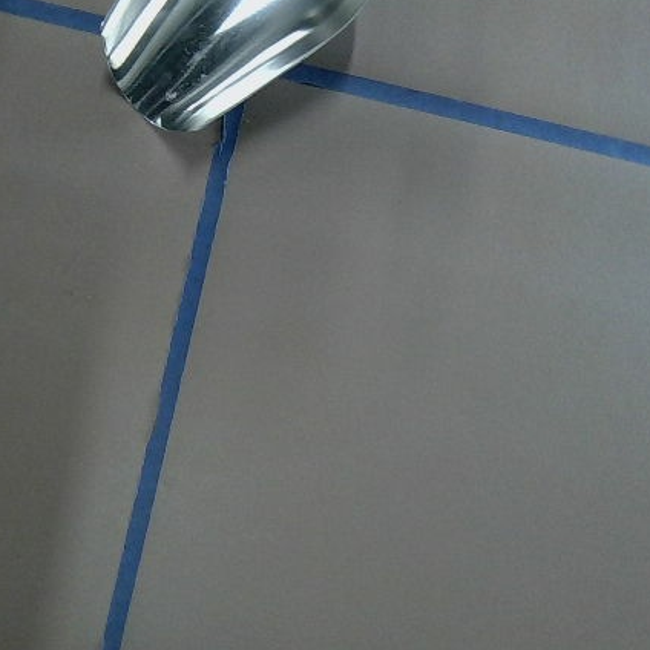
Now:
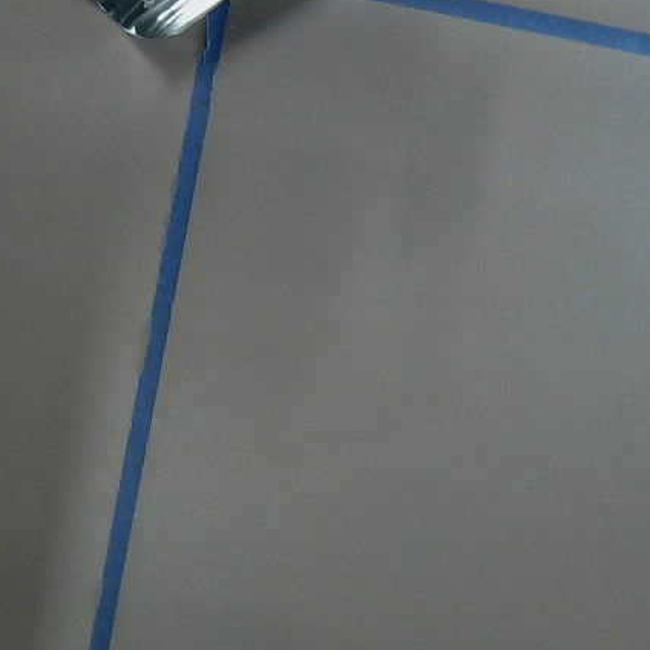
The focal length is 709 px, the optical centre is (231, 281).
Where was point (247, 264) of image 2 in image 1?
[253, 340]
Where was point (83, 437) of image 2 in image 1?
[90, 498]
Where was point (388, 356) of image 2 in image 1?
[382, 431]
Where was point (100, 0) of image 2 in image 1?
[126, 93]
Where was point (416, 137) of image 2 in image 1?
[414, 228]
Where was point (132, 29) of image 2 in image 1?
[157, 122]
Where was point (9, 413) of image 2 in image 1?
[21, 473]
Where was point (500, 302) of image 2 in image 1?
[488, 384]
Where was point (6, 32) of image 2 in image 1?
[37, 117]
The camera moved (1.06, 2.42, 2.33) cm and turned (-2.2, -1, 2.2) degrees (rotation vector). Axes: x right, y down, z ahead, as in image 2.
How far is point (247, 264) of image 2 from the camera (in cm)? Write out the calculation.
Same point in image 1: (253, 340)
Lens distortion: small
Without the rotation = (253, 340) rotated by (2.2, 1, -2.2) degrees = (267, 312)
Shift in y = 312 − 264 = 48 px
Pixels from centre = 312 − 281 = 31 px
Depth = (focal length × move down − pixels from centre × move ahead) / shift = (709 × 2.42 − 31 × 2.33) / 48 = (1715.78 − 72.23) / 48 = 1643.55 / 48 = 34.2 cm
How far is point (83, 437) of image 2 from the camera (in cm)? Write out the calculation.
Same point in image 1: (90, 498)
Lens distortion: small
Without the rotation = (90, 498) rotated by (2.2, 1, -2.2) degrees = (112, 473)
Shift in y = 473 − 437 = 36 px
Pixels from centre = 473 − 281 = 192 px
Depth = (focal length × move down − pixels from centre × move ahead) / shift = (709 × 2.42 − 192 × 2.33) / 36 = (1715.78 − 447.36) / 36 = 1268.42 / 36 = 35.2 cm
